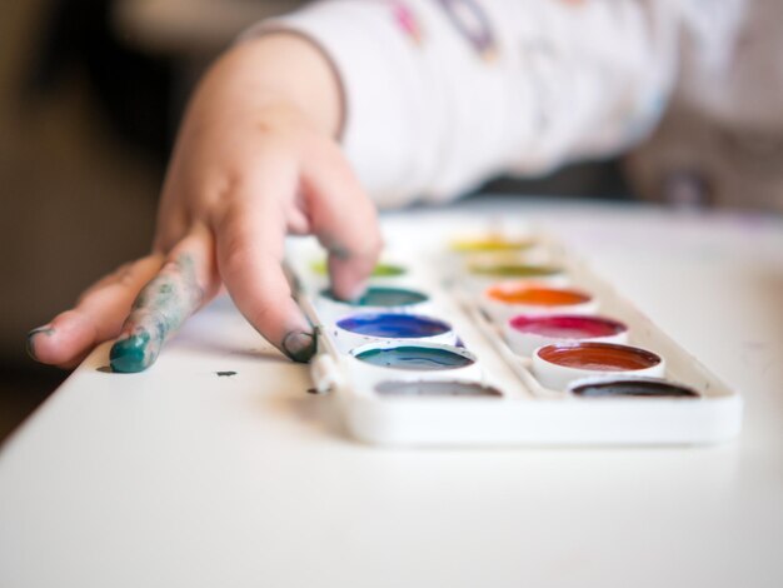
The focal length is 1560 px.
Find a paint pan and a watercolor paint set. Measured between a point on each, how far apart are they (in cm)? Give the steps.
Paint pan: at (631, 388), depth ≈ 34.2 cm
Watercolor paint set: at (502, 348), depth ≈ 37.3 cm
Difference across the image ≈ 2.7 cm
Depth difference = 37.3 − 34.2 = 3.1 cm
Straight-line distance = √(difference across the image² + depth difference²) = √(2.7² + 3.1²) = 4.1 cm
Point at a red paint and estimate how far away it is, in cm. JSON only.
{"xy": [598, 357], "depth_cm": 36.6}
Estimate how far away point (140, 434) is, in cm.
32.6
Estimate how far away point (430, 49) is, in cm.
53.8
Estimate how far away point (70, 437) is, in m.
0.32
